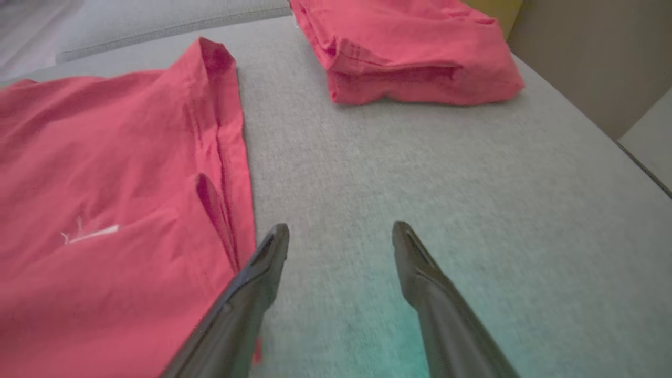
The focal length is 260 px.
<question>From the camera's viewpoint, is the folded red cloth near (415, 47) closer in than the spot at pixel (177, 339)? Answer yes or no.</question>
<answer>No</answer>
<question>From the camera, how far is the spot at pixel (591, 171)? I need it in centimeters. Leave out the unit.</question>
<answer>16.0</answer>
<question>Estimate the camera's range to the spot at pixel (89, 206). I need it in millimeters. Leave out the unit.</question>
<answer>138</answer>
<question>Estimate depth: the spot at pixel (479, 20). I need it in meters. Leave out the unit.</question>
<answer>0.205</answer>
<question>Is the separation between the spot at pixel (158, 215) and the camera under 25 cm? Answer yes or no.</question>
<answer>Yes</answer>
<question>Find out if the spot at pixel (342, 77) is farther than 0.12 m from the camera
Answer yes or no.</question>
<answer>Yes</answer>
